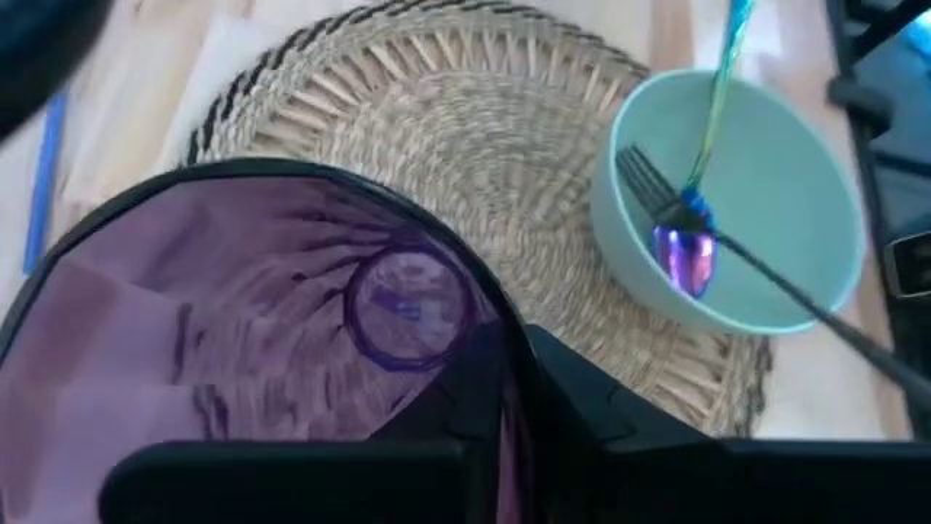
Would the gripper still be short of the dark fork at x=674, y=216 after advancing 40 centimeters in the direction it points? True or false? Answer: False
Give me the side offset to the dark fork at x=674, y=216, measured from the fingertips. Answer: 11.0 centimeters right
